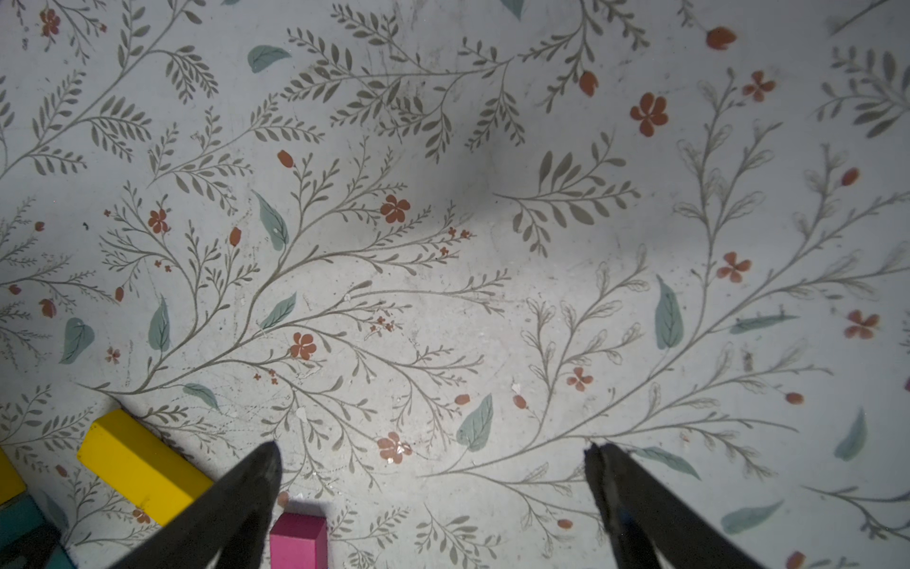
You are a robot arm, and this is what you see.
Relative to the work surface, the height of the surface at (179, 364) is 0 inches.
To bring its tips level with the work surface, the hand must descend 3 inches.
